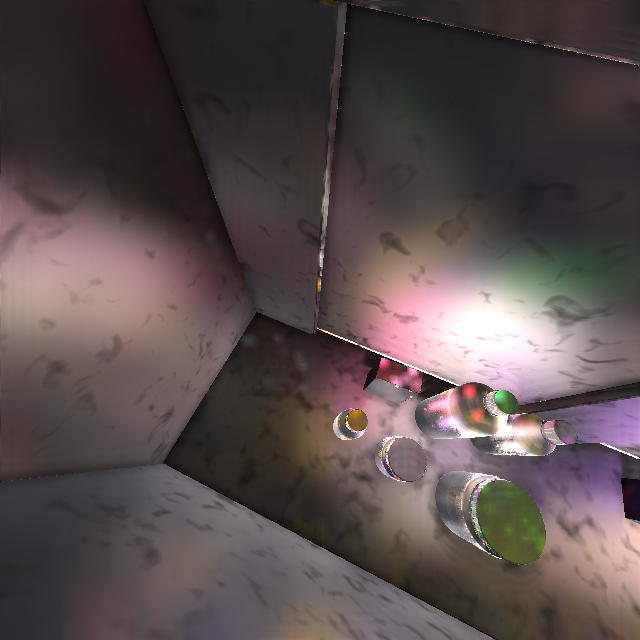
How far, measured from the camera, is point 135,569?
16.9cm

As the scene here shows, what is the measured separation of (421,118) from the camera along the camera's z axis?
6.85 inches

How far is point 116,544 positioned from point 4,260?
20.6 centimetres

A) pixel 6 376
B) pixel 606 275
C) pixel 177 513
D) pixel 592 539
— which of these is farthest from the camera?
pixel 592 539

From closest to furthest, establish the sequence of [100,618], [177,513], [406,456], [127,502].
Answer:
[100,618], [127,502], [177,513], [406,456]

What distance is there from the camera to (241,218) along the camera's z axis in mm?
306

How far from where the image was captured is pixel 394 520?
39.0 centimetres

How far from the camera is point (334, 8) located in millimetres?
134

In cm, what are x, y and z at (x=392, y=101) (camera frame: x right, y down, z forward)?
(5.0, -15.0, 17.3)

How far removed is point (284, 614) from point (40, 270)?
30.5cm

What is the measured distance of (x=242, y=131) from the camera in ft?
0.696

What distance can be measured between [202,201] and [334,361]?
34.7cm

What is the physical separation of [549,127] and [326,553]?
1.675ft

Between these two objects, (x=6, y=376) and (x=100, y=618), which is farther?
(x=6, y=376)

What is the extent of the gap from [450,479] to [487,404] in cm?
16.7

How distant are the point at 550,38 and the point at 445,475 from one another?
1.614 feet

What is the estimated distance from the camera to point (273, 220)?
28.7cm

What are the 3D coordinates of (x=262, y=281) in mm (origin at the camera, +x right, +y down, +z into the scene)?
(-95, -64, 417)

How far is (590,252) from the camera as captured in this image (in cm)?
20.2

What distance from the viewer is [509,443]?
0.362 m

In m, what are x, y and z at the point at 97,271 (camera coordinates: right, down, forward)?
(-0.178, -0.039, 0.202)

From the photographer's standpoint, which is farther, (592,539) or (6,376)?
(592,539)

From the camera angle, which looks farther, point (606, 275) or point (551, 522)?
point (551, 522)
